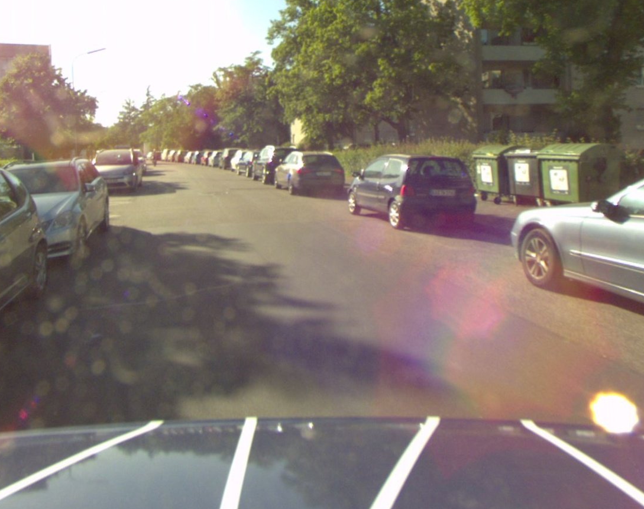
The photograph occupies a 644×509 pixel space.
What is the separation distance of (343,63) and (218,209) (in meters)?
19.9

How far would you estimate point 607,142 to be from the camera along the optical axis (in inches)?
1034

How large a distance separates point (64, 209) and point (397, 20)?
2697cm

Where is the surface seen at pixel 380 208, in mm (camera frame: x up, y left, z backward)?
(971, -1129, -11218)

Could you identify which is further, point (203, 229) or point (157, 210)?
point (157, 210)

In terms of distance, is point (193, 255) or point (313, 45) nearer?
point (193, 255)

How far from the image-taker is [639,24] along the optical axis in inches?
1132

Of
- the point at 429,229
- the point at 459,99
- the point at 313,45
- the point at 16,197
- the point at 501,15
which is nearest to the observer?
the point at 16,197

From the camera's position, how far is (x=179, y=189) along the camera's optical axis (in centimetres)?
2080

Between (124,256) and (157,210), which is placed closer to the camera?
(124,256)

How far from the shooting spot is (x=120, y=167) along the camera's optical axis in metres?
19.2

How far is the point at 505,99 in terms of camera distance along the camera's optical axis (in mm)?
34491

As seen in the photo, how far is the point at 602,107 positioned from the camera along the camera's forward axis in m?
26.3

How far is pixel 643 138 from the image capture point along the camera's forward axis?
122ft

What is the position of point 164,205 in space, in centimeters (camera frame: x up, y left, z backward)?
(145, 480, -1584)

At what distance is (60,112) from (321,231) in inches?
940

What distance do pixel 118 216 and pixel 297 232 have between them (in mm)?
5345

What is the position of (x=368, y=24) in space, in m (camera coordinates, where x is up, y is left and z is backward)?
(13.63, -2.79, -30.87)

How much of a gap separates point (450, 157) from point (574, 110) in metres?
11.9

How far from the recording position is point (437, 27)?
3308cm

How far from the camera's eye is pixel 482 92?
3373 cm

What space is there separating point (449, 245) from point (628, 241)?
16.0 ft

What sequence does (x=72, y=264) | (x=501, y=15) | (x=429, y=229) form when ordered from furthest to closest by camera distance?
(x=501, y=15), (x=429, y=229), (x=72, y=264)
